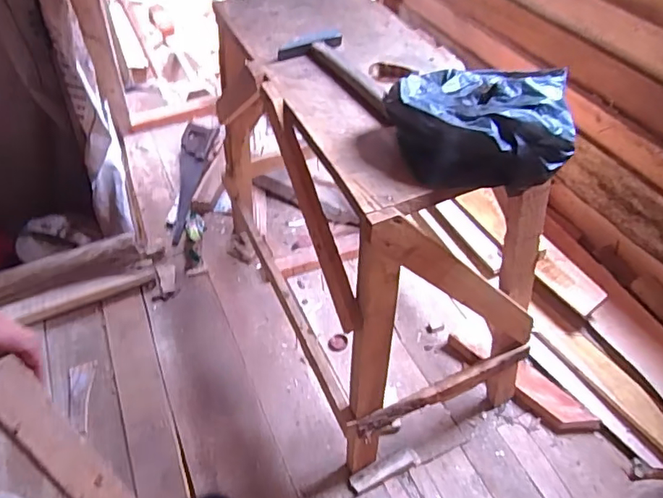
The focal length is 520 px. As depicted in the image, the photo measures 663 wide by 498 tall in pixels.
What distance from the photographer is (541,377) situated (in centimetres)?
109.2

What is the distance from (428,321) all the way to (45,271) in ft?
3.127

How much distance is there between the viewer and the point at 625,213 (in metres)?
1.201

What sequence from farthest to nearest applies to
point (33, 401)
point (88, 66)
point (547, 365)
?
point (88, 66)
point (547, 365)
point (33, 401)

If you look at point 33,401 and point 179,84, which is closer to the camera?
point 33,401

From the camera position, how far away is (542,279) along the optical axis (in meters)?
1.161

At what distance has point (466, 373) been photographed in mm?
919

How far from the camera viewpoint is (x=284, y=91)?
78.2 centimetres

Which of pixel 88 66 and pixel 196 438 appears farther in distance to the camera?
pixel 88 66

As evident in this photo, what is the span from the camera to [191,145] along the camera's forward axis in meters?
1.634

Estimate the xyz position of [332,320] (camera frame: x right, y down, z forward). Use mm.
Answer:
(3, 171, 1245)

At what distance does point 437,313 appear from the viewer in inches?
48.46

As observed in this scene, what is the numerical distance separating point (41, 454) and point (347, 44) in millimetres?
734

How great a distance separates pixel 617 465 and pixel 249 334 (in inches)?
32.33

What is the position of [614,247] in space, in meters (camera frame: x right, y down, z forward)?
(0.682, -0.003, 1.250)

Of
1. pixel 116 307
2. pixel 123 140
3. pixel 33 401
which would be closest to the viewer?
pixel 33 401

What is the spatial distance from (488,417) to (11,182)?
1.628 meters

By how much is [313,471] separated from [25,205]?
1.378m

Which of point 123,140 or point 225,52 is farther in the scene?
point 123,140

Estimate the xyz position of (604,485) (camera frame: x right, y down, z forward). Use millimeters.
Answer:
(514, 445, 978)

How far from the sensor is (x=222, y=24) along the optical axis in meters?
0.934

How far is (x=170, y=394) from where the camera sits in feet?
3.641

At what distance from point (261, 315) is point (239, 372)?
0.152 metres
